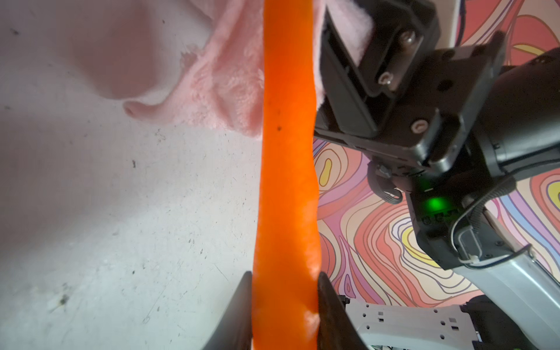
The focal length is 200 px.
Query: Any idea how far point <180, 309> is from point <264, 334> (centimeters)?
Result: around 13.3cm
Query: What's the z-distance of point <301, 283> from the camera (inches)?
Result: around 2.7in
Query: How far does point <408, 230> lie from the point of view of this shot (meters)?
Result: around 0.621m
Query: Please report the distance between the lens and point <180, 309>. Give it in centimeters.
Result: around 15.6cm
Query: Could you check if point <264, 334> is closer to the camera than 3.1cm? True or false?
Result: false
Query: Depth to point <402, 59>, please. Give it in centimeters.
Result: around 9.6cm
